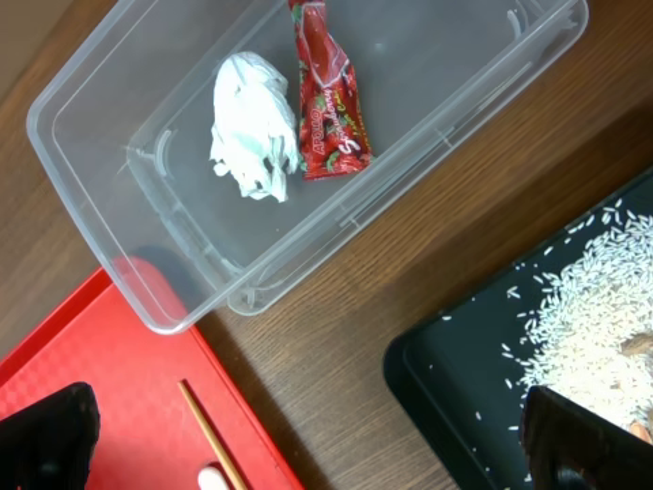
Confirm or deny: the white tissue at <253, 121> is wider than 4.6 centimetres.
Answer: yes
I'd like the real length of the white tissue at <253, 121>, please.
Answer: 10.4 centimetres
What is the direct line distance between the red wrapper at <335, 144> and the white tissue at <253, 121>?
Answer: 6.2 centimetres
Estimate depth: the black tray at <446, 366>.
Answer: 30.5 centimetres
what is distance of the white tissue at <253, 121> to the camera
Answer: 31.9 centimetres
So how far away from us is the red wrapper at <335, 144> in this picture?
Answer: 31.1 centimetres
